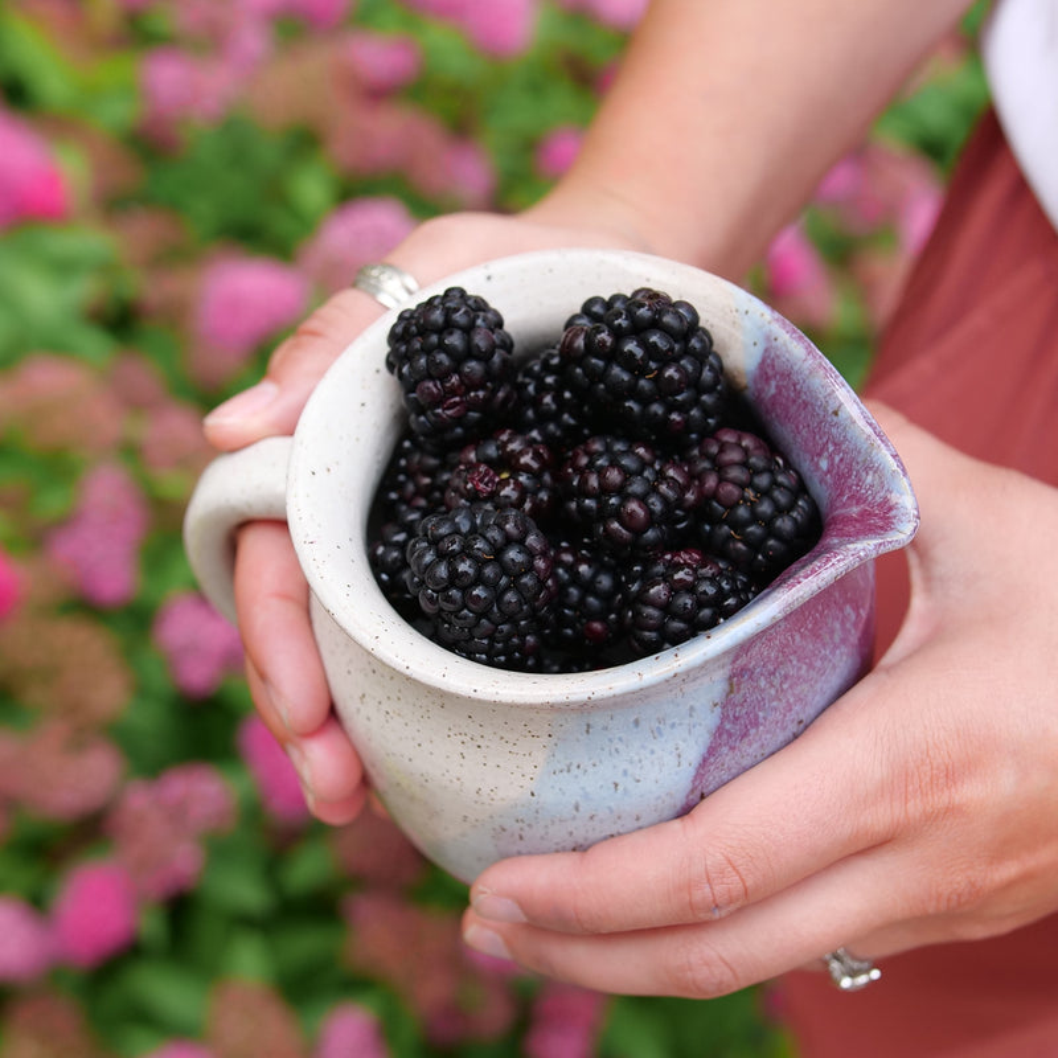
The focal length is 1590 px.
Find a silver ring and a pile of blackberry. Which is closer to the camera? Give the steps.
Silver ring: at (385, 283), depth ≈ 33.3 cm
Pile of blackberry: at (578, 486), depth ≈ 28.3 cm
Compare the depths: 28.3 < 33.3
Closer to the camera: pile of blackberry
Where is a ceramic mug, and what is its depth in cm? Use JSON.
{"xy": [598, 721], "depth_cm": 26.0}
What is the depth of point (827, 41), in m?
0.358
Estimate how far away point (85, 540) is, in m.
0.433
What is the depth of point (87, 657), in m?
0.422
